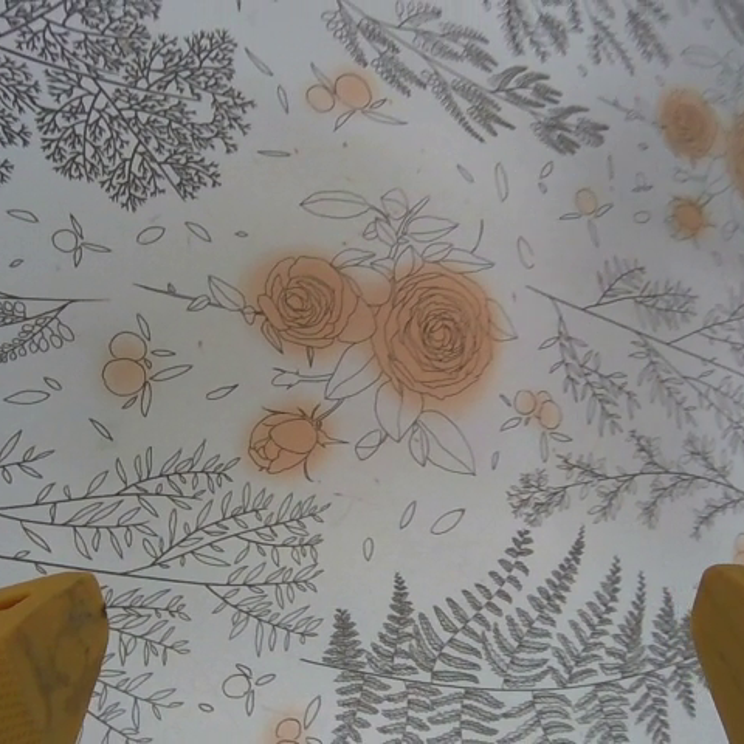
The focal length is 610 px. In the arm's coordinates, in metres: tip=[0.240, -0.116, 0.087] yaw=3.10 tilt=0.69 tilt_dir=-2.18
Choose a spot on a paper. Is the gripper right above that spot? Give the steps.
Paper: pixel (341, 326)
Where the gripper would land: (281, 534)
Error right in the picture ~ 0.017 m
Error up in the picture ~ 0.059 m
Picture right, in the arm's axes = (cos(yaw), sin(yaw)) = (cos(3.10), sin(3.10)) = (-0.999, 0.042)
Picture up, in the arm's axes = (-sin(yaw), cos(yaw)) = (-0.042, -0.999)
Move = error right * picture right + error up * picture up = 0.017 * (-0.999, 0.042) + 0.059 * (-0.042, -0.999) = (-0.019, -0.058) m
New position = tip + move = (0.240, -0.116) + (-0.019, -0.058) = (0.221, -0.174) m
Distance to move = sqrt((-0.019)**2 + (-0.058)**2) = 0.061 m
Lined up (within 0.02 m)? 0.061 >= 0.02, so no
